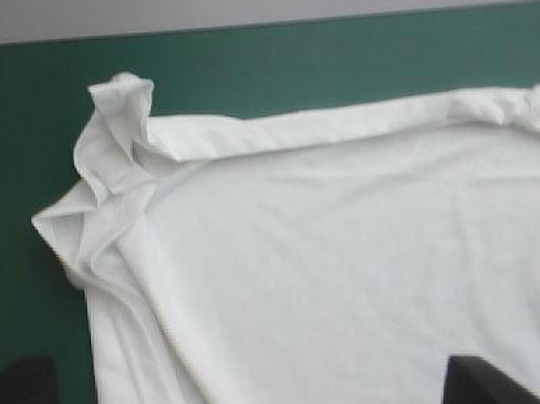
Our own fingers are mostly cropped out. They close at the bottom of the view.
In the photo, the white T-shirt at column 286, row 270 is found to the right of the gripper.
The forward distance from the fingertips along the gripper's pointing direction to the white T-shirt at column 286, row 270 is 328 millimeters.
